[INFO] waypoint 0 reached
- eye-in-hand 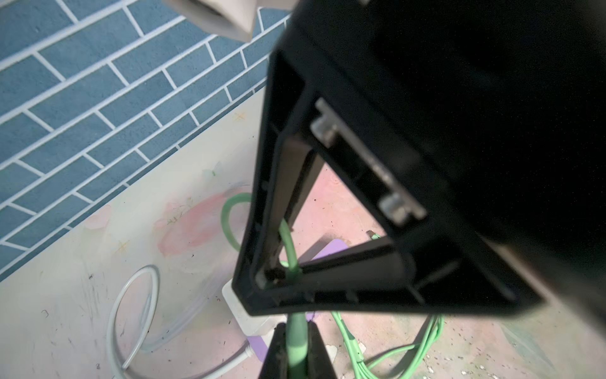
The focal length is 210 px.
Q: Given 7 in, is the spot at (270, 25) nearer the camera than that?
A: no
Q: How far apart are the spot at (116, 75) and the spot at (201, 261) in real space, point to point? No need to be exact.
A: around 12 in
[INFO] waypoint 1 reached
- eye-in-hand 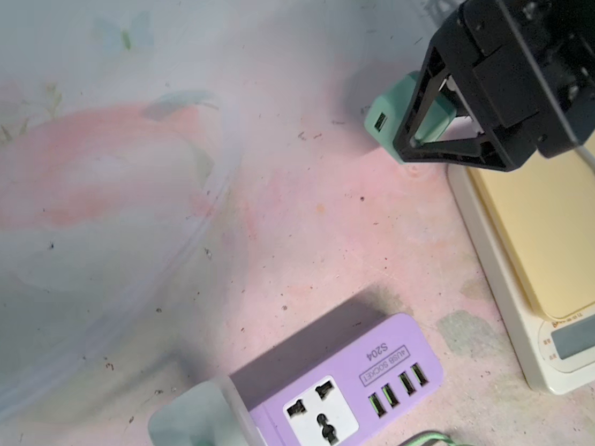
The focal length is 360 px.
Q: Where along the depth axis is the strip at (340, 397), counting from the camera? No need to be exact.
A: around 8 in
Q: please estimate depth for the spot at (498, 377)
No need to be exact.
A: around 9 in
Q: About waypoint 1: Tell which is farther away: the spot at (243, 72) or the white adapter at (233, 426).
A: the spot at (243, 72)
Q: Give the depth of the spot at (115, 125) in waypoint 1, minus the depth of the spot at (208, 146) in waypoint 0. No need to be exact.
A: -7 in
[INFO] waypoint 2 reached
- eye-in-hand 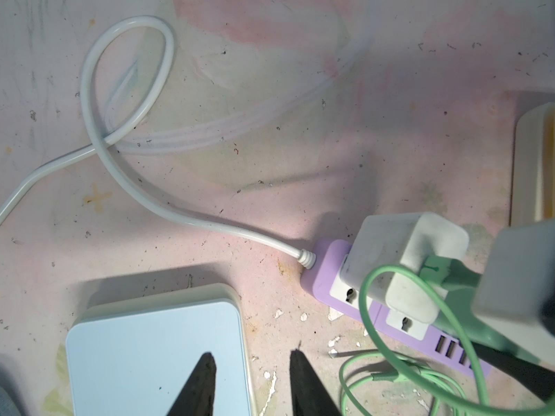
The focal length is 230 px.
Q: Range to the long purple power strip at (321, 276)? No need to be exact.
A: around 7 in
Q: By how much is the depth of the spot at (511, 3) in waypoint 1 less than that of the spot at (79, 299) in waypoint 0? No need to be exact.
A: 8 in
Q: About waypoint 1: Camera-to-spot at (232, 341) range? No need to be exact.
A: around 9 in
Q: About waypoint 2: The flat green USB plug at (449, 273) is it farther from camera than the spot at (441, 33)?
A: no
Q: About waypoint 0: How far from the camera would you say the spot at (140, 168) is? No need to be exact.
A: around 17 in
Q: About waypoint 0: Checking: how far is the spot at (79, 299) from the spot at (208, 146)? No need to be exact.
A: around 12 in
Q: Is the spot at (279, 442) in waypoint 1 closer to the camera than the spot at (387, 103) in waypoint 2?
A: yes
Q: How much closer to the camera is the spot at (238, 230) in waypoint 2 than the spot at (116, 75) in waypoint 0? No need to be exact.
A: 5 in
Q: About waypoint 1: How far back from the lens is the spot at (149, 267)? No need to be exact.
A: around 9 in
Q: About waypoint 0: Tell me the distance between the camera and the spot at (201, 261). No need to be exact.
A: around 13 in
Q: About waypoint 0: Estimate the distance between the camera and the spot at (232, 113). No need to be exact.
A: around 19 in
